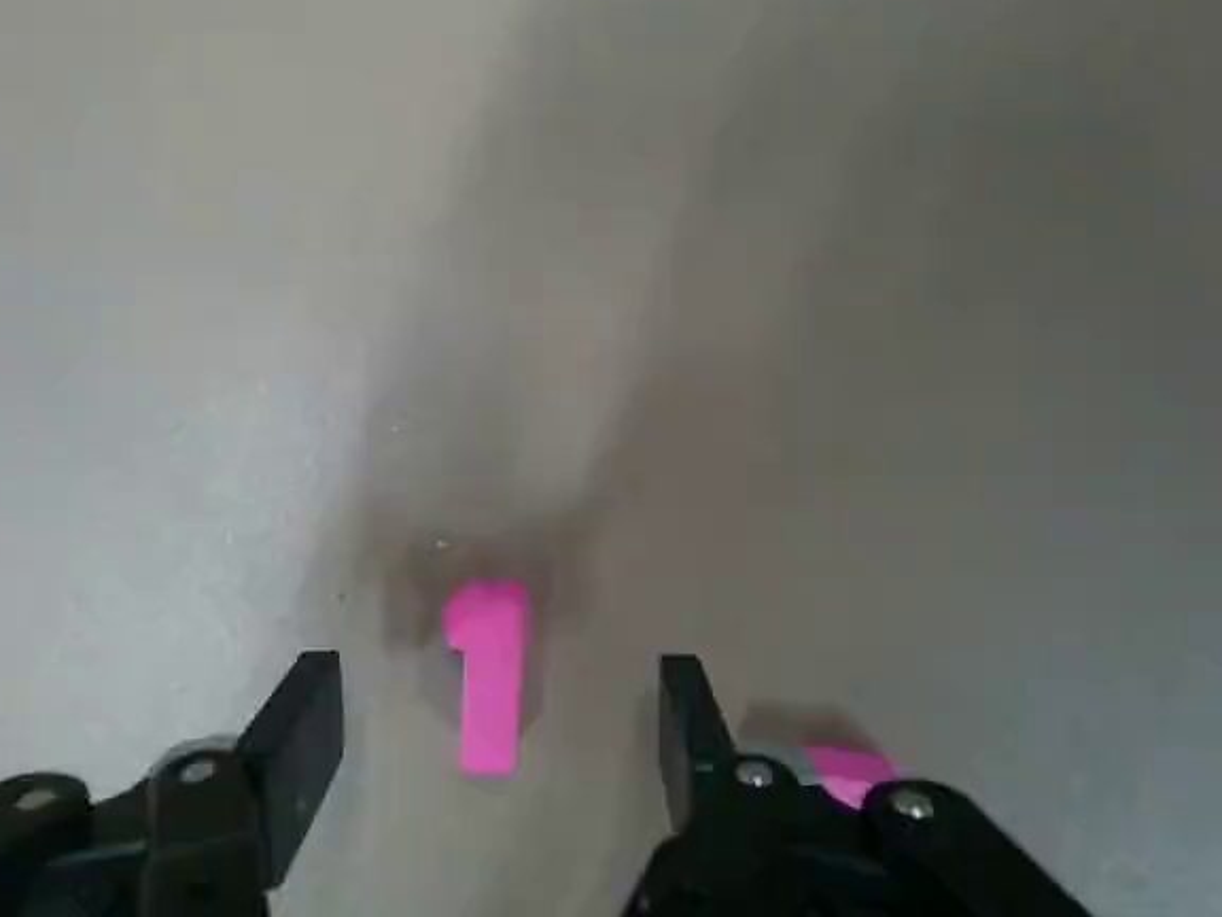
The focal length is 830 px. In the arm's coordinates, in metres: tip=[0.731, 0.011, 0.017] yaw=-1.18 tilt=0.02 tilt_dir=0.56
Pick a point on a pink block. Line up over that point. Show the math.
Pink block: pixel (489, 610)
Going straight down, the gripper lands at: (506, 670)
Error right in the image ≈ -0.004 m
Error up in the image ≈ 0.012 m
Image right, in the arm's axes = (cos(yaw), sin(yaw)) = (cos(-1.18), sin(-1.18)) = (0.381, -0.925)
Image up, in the arm's axes = (-sin(yaw), cos(yaw)) = (0.925, 0.381)
Move = error right × image right + error up × image up = -0.004 × (0.381, -0.925) + 0.012 × (0.925, 0.381) = (0.010, 0.008) m
New position = tip + move = (0.731, 0.011) + (0.010, 0.008) = (0.741, 0.019) m
Length of the move = √(0.010² + 0.008²) = 0.013 m
Lined up to begin with (within 0.02 m)? 0.013 < 0.02, so yes
